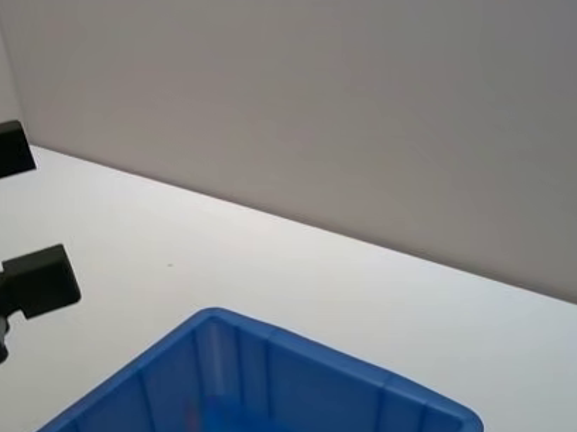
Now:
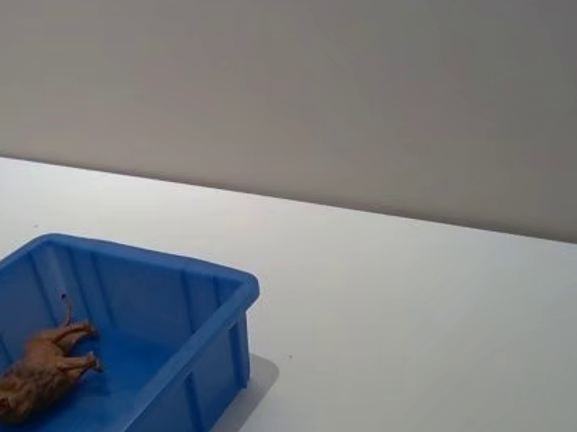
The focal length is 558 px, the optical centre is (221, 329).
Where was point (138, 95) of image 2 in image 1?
[296, 134]
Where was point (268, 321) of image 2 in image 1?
out of view
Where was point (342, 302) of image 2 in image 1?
[539, 424]
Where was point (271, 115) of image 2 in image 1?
[453, 177]
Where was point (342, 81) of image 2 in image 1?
[555, 153]
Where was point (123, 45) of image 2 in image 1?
[289, 80]
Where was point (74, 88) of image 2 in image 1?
[223, 116]
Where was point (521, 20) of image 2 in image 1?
out of view
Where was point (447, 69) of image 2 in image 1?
out of view
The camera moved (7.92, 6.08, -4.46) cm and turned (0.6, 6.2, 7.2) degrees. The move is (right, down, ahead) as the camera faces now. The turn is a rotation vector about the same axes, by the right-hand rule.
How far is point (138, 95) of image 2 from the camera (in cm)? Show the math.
Same point in image 1: (296, 134)
Lens distortion: small
With the camera's turn undone = (296, 134) rotated by (-0.6, -6.2, -7.2) degrees = (211, 138)
Shift in x = 211 - 138 = 73 px
Pixels from centre = 211 - 221 = -10 px
Depth = (focal length · move right - pixels from centre · move ahead) / shift = (558 · 7.92 - (-10) · (-4.46)) / 73 = (4419.36 - 44.6) / 73 = 4374.76 / 73 = 59.9 cm
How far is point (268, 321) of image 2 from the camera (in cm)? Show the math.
Same point in image 1: out of view, so can't triangulate
Depth ≈ 40.6 cm
